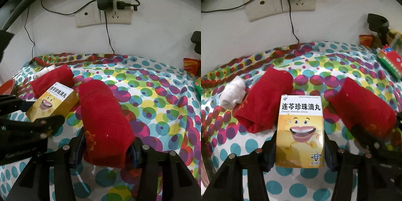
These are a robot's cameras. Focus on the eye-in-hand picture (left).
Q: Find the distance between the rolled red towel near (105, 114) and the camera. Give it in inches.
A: The photo places the rolled red towel near (105, 114) at a depth of 3.6 in.
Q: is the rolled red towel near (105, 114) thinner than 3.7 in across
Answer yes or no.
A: Yes.
